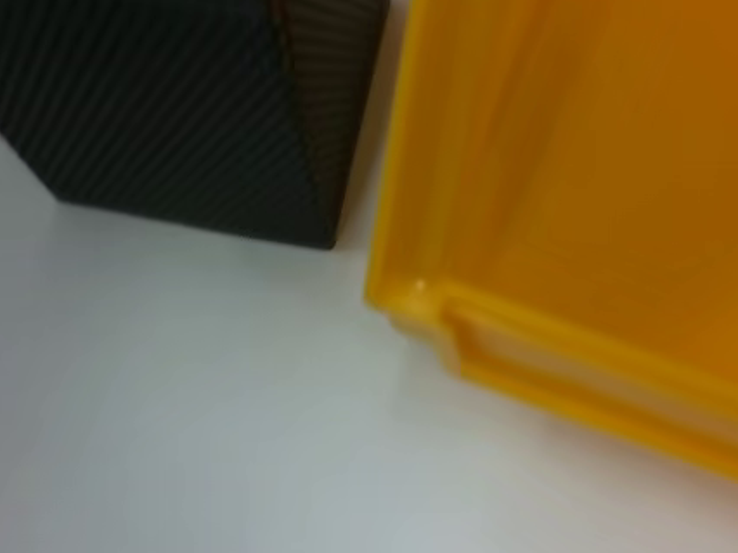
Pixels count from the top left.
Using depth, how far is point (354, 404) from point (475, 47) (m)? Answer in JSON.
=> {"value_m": 0.107}
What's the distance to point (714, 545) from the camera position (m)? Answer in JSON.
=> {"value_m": 0.224}
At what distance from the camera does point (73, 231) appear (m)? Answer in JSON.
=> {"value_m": 0.258}
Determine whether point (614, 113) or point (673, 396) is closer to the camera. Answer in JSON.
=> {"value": "point (673, 396)"}
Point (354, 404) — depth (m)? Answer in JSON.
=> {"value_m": 0.239}
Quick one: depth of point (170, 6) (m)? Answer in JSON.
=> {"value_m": 0.164}
